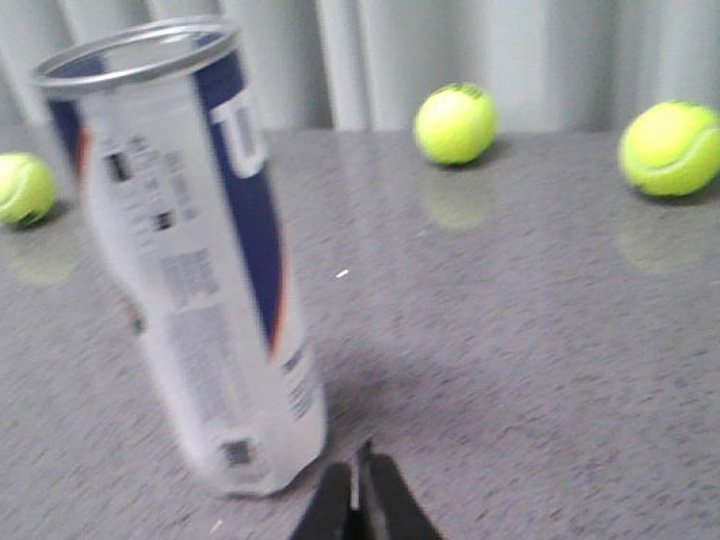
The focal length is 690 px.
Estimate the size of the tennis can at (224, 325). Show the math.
Actual size ≈ 21.5 cm
Edges: (129, 30), (277, 489)
Size in the image = √((277 − 129)² + (489 − 30)²) = 482 px
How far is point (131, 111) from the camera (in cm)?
22.7
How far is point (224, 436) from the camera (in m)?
0.32
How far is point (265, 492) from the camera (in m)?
0.35
